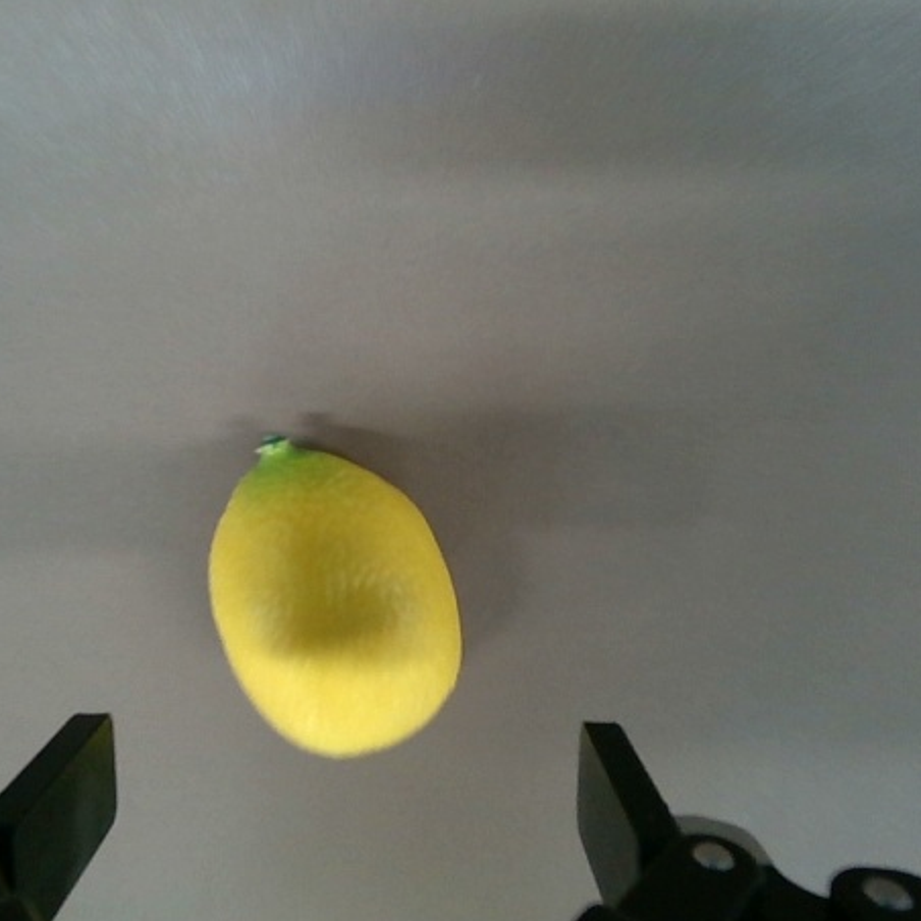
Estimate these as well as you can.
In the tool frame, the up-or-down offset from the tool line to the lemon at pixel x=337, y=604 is 2.3 centimeters up.
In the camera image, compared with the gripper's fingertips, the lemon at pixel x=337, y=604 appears higher.
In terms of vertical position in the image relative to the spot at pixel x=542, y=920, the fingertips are further up.
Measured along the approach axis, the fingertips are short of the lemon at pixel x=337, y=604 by 3.6 centimeters.
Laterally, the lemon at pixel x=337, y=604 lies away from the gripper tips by 0.5 centimeters to the left.
